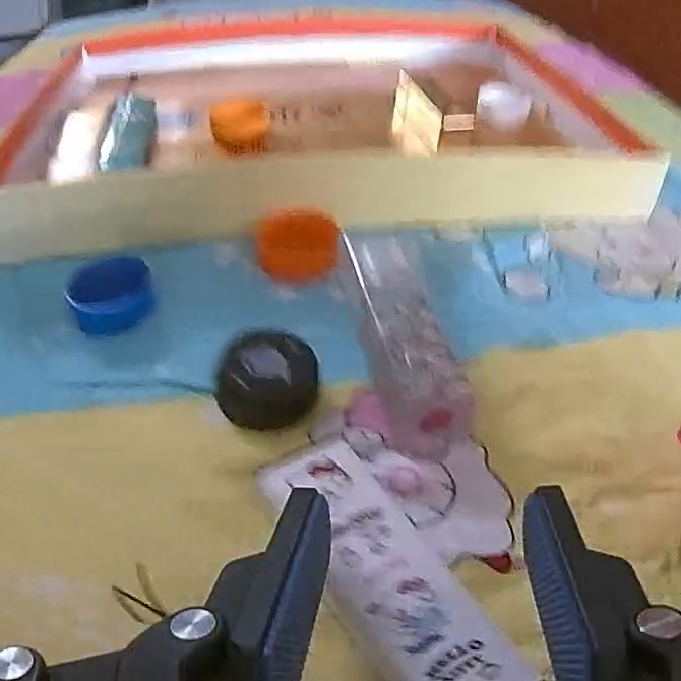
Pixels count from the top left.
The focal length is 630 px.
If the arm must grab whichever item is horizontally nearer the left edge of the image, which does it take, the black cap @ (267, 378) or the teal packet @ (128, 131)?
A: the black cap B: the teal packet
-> B: the teal packet
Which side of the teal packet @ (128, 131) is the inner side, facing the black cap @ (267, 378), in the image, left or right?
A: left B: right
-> B: right
